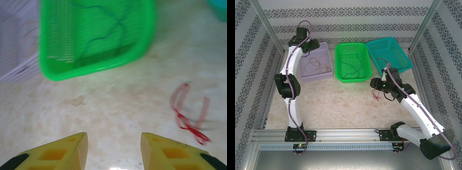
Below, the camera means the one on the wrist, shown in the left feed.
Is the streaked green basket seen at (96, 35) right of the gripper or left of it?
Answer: left
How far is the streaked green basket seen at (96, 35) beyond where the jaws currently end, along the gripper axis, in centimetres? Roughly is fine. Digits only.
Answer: 32
